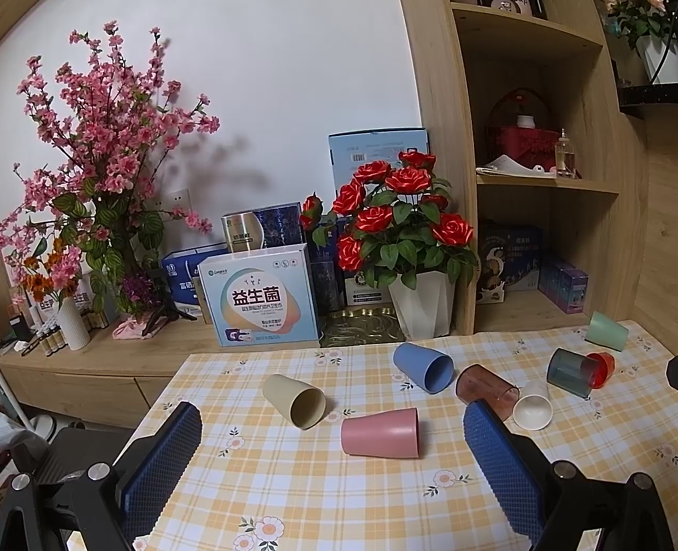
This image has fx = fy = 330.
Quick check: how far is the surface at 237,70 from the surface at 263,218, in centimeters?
It comes to 53.1 centimetres.
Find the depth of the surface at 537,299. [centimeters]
Looks like 87.6 centimetres.
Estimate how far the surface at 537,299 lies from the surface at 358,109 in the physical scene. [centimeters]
approx 78.9 centimetres
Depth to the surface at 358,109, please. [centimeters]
88.9 centimetres, roughly.
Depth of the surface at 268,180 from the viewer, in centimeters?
Roughly 97.9 centimetres.
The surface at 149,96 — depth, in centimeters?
The surface at 149,96 sits about 85.6 centimetres away.
